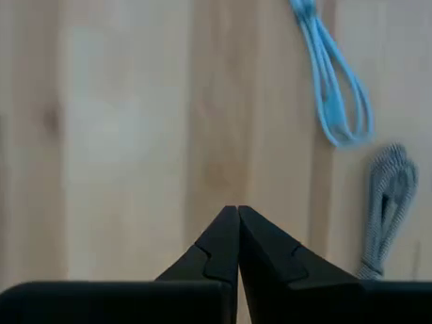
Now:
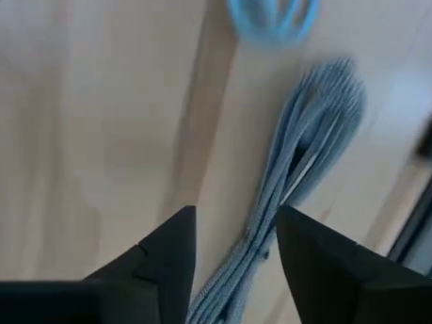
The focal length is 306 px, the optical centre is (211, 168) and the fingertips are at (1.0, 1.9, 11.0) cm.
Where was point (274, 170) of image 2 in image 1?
[372, 216]
